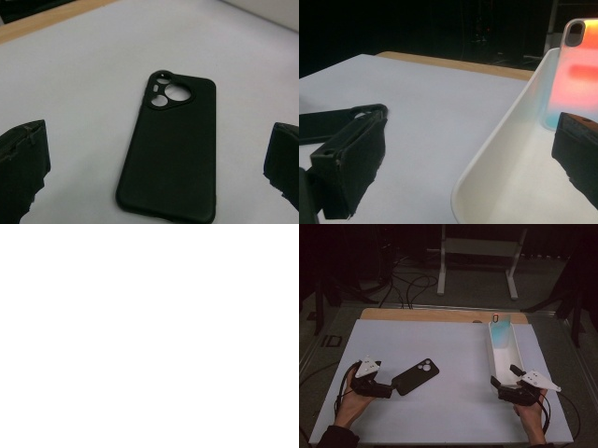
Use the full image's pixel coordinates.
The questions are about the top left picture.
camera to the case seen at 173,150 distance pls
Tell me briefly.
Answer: I'd estimate 19.5 cm.
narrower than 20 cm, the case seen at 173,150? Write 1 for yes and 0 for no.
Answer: 1
